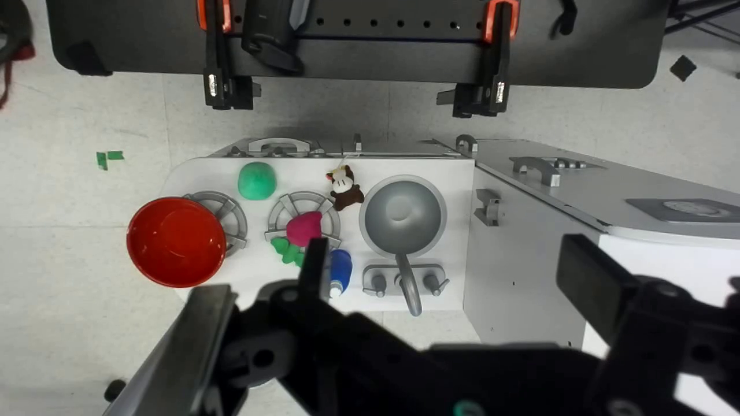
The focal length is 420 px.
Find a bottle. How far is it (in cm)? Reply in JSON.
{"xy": [341, 270], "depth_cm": 76.5}
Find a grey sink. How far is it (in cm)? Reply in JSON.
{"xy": [403, 217], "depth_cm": 81.4}
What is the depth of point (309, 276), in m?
0.127
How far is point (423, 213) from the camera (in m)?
0.807
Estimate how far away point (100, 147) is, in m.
1.142
